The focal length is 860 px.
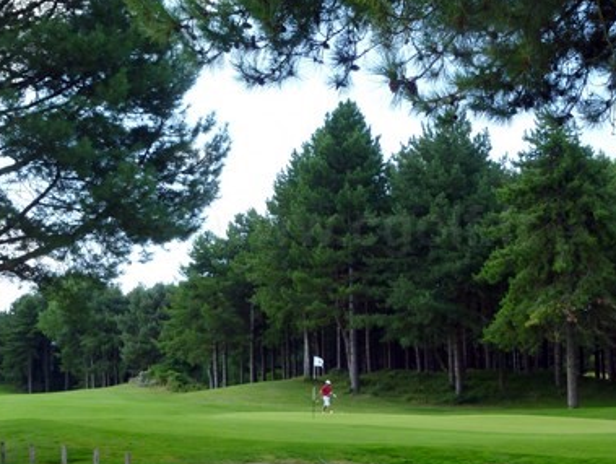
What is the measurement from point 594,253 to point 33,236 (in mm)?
29062

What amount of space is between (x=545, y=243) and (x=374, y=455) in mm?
24864

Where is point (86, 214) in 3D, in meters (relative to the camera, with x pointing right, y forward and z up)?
(-5.19, 20.65, 0.42)

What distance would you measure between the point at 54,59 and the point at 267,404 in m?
31.9

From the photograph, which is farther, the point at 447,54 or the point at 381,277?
the point at 381,277

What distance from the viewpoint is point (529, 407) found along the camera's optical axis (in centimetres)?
4597

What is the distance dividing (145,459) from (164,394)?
3934cm

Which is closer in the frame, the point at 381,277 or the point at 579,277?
the point at 579,277

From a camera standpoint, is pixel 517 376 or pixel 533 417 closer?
pixel 533 417

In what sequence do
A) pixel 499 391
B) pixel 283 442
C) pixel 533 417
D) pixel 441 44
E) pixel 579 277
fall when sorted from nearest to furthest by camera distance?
pixel 441 44
pixel 283 442
pixel 533 417
pixel 579 277
pixel 499 391

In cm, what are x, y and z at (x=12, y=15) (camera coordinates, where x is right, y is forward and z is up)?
(-686, 2050, 503)

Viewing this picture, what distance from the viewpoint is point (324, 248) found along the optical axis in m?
51.2

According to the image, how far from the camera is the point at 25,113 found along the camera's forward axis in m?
19.7

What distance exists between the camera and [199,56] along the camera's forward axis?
26.4 ft

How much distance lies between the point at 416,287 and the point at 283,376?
27.1 metres

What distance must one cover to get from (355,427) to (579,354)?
44.1 metres

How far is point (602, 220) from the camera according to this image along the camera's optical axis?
41.7 m

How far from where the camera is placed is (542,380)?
176 feet

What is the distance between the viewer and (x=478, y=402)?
49142 millimetres

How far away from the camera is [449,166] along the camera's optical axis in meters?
51.5

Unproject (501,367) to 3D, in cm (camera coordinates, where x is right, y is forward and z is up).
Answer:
(1240, 5430, -866)

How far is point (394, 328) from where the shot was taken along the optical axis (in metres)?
50.4

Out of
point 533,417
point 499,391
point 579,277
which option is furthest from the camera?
point 499,391
